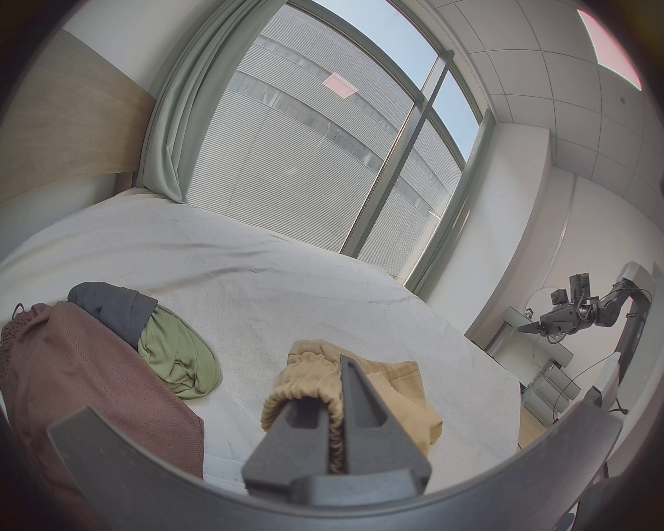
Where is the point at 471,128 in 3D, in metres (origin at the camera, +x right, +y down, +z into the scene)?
(1.801, -1.767, 1.553)

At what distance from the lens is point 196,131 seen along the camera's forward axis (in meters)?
0.632

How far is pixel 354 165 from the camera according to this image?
4.301ft

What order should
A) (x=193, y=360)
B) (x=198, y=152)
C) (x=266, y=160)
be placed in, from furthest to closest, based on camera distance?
(x=266, y=160) > (x=198, y=152) > (x=193, y=360)

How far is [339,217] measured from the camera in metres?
1.462

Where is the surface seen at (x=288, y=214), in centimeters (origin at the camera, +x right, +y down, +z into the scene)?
(-30.8, -37.4, 125.1)

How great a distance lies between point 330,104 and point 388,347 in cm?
148.6

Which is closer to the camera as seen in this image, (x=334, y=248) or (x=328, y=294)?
(x=328, y=294)

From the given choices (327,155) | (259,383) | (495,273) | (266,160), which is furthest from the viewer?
(495,273)

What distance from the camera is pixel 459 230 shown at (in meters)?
1.809

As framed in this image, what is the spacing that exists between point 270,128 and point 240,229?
69.7 centimetres

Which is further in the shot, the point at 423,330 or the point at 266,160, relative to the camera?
the point at 266,160

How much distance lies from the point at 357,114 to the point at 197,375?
1644 mm

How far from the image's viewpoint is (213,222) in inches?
29.48

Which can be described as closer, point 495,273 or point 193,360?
point 193,360

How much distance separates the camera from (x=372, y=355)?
1.393 feet

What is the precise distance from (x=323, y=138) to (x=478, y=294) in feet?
6.800

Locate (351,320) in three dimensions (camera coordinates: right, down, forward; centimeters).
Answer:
(6.1, 17.1, 54.3)

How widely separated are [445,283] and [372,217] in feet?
4.024

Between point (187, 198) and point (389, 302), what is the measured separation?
4.130ft

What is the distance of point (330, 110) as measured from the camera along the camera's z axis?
1.021m

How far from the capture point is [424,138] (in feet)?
4.542

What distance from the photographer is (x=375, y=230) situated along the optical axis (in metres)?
1.568
